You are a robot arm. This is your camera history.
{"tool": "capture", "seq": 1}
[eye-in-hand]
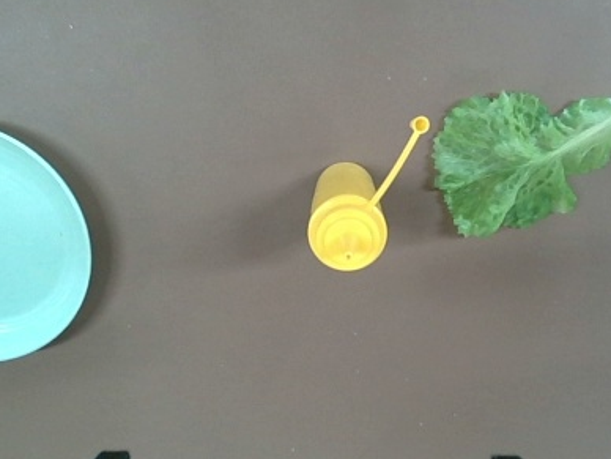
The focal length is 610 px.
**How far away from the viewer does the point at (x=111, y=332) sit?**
54.2 centimeters

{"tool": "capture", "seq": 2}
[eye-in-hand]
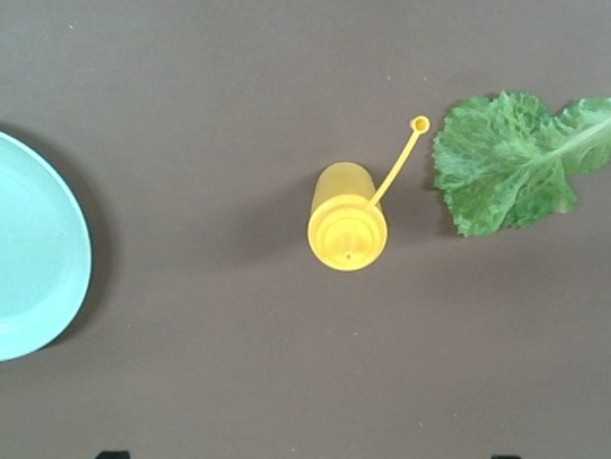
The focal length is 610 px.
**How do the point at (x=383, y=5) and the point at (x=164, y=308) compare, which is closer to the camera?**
the point at (x=383, y=5)

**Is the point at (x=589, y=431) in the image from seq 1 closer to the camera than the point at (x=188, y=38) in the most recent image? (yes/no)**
no

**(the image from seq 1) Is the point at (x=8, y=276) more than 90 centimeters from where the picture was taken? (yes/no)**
no

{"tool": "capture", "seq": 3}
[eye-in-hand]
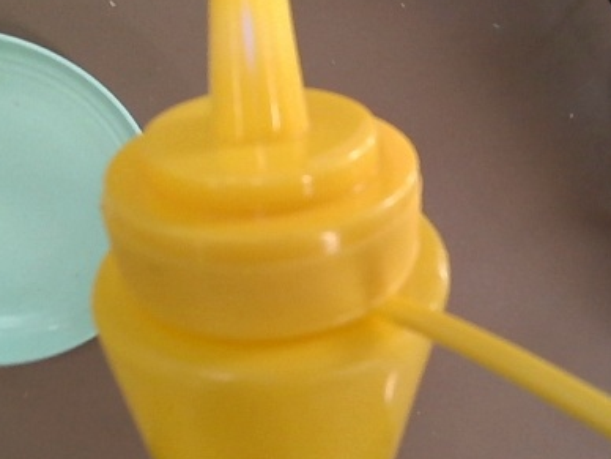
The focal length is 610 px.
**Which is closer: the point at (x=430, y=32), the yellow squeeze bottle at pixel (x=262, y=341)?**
the yellow squeeze bottle at pixel (x=262, y=341)

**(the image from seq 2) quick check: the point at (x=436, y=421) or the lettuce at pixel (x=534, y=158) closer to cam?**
the lettuce at pixel (x=534, y=158)

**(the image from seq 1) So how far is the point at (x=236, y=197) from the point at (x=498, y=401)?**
29.9 centimeters

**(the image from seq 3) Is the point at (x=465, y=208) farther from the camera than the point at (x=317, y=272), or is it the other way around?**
the point at (x=465, y=208)

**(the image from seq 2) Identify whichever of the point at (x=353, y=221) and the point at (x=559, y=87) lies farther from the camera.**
the point at (x=559, y=87)

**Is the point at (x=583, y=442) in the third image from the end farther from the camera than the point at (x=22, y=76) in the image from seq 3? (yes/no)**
yes

